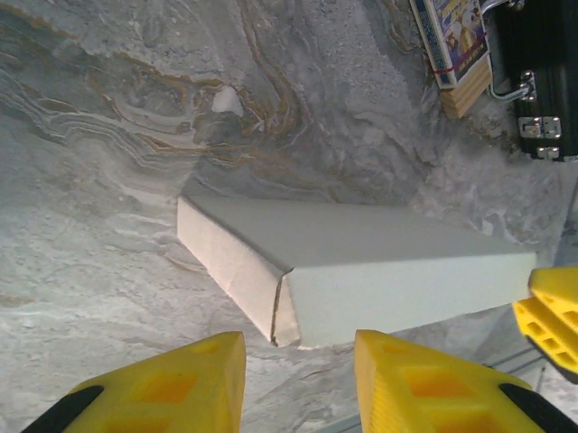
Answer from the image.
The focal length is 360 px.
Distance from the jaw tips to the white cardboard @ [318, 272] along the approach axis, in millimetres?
That'd be 38 millimetres.

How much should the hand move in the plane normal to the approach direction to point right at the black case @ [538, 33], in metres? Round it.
It's 0.22 metres to the right and 0.09 metres up in the gripper's frame.

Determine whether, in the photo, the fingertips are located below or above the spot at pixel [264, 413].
In the photo, the fingertips are above the spot at pixel [264, 413].

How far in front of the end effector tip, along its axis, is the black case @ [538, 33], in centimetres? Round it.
Looks like 30 centimetres.

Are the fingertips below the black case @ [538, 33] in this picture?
Yes.

